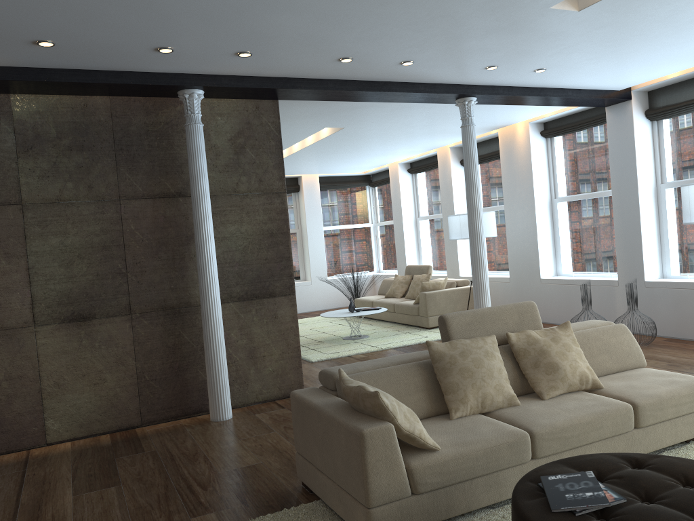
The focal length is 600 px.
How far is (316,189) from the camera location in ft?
43.8

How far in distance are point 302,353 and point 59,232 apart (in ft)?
12.7

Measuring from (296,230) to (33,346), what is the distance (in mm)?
8766

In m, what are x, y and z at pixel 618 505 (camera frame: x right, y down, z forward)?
(1.06, 0.95, 2.35)

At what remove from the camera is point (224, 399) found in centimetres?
529

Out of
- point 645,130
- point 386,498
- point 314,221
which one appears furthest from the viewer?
point 314,221

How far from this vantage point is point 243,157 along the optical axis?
18.7 ft

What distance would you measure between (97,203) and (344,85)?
247 cm

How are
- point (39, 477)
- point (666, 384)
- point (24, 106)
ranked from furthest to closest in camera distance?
point (24, 106) → point (39, 477) → point (666, 384)

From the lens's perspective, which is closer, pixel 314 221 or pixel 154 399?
pixel 154 399

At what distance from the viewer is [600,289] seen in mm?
8002

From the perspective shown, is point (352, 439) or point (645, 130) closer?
point (352, 439)

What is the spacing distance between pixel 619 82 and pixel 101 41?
5.47m

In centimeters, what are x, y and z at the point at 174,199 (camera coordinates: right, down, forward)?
(-156, -55, 543)

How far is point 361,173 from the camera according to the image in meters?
13.8

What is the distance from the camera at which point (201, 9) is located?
3.77m

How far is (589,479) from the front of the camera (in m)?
2.51

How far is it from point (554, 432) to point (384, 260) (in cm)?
1083

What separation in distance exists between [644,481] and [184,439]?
3476 millimetres

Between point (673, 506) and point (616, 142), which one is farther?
point (616, 142)

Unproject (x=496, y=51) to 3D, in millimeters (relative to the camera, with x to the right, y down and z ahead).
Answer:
(1291, -1807, 5193)

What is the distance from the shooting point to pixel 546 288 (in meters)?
8.91

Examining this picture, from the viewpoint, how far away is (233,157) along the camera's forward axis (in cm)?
566
